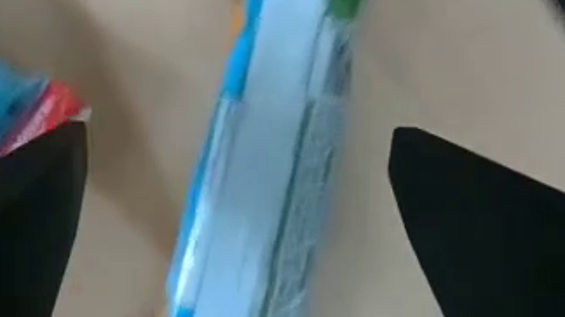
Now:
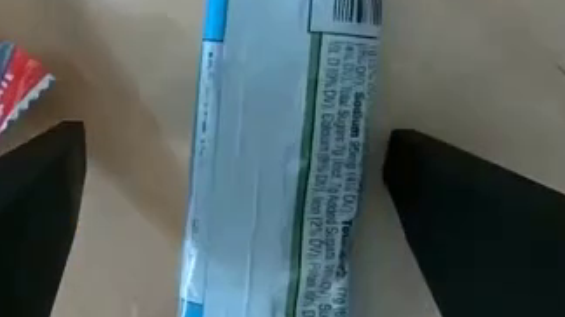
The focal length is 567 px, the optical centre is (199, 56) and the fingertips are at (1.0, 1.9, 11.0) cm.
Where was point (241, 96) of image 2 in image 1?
[248, 141]
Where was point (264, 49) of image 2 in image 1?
[270, 110]
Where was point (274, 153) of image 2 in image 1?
[267, 189]
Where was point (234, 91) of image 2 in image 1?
[244, 137]
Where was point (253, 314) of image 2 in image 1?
[237, 313]
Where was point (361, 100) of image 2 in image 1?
[332, 155]
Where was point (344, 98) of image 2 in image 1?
[321, 153]
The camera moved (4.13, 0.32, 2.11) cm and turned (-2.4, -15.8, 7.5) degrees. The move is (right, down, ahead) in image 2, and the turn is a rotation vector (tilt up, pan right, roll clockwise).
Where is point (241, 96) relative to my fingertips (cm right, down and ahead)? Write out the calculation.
Match in image 1: (248, 141)
Lens distortion: small
With the camera's turn undone = (248, 141) rotated by (2.4, 15.8, -7.5) degrees = (423, 103)
Parallax in x = 423 - 241 = 182 px
Pixels from centre = 423 - 199 = 224 px
Depth = (focal length * move right - pixels from centre * move ahead) / parallax = (567 * 4.13 - 224 * 2.11) / 182 = (2341.71 - 472.64) / 182 = 1869.07 / 182 = 10.3 cm
Right of the camera = (x - centre x) * depth / focal length = (241 - 199) * 10.3 / 567 = 0.8 cm
Down from the camera = (y - centre y) * depth / focal length = (96 - 56) * 10.3 / 567 = 0.7 cm
Offset = (right, down, depth) - fingertips = (0.8, 0.7, 10.3) - (1.0, 1.9, 11.0) = (-0.2, -1.2, -0.7) cm
Between the fingers? maybe
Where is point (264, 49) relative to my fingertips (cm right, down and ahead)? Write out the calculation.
Match in image 1: (270, 110)
Lens distortion: small
With the camera's turn undone = (270, 110) rotated by (2.4, 15.8, -7.5) degrees = (444, 68)
Parallax in x = 444 - 264 = 180 px
Pixels from centre = 444 - 199 = 245 px
Depth = (focal length * move right - pixels from centre * move ahead) / parallax = (567 * 4.13 - 245 * 2.11) / 180 = (2341.71 - 516.95) / 180 = 1824.76 / 180 = 10.1 cm
Right of the camera = (x - centre x) * depth / focal length = (264 - 199) * 10.1 / 567 = 1.2 cm
Down from the camera = (y - centre y) * depth / focal length = (49 - 56) * 10.1 / 567 = -0.1 cm
Offset = (right, down, depth) - fingertips = (1.2, -0.1, 10.1) - (1.0, 1.9, 11.0) = (0.2, -2.0, -0.9) cm
Between the fingers? no
